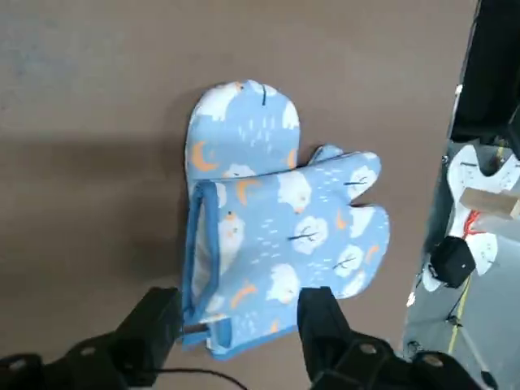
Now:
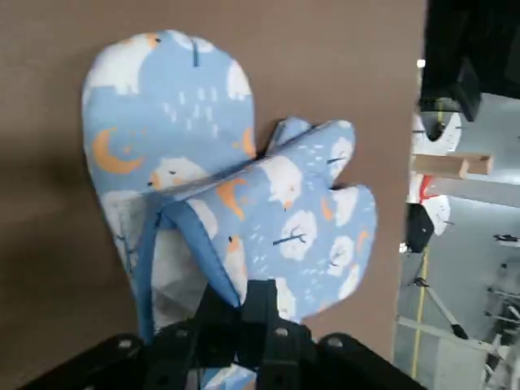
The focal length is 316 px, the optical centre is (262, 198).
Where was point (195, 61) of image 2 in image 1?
[263, 101]
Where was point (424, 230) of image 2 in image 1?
[464, 266]
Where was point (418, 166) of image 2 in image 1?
[466, 199]
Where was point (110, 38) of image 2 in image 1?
[211, 81]
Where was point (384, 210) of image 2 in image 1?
[403, 230]
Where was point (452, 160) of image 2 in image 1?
[503, 198]
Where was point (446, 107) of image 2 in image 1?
[506, 144]
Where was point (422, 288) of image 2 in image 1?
[454, 327]
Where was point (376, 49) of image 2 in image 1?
[411, 95]
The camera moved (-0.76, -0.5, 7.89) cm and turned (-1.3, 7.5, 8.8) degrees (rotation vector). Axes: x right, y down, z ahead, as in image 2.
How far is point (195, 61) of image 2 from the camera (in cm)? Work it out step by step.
Same point in image 1: (263, 101)
Lens distortion: small
Corrected for the turn = (263, 101) rotated by (1.3, -7.5, -8.8) degrees = (206, 96)
Disparity in y = 96 - 61 = 35 px
Pixels from centre = 96 - 198 = -102 px
Depth = (focal length * move down - pixels from centre * move ahead) / disparity = (316 * (-0.5) - (-102) * 7.89) / 35 = (-158 - (-804.78)) / 35 = 646.78 / 35 = 18.5 cm
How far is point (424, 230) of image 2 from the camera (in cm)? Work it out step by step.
Same point in image 1: (464, 266)
Lens distortion: small
Corrected for the turn = (464, 266) rotated by (1.3, -7.5, -8.8) degrees = (416, 228)
Disparity in x = 416 - 424 = -8 px, too small to triangulate
Depth ≈ 180.5 cm
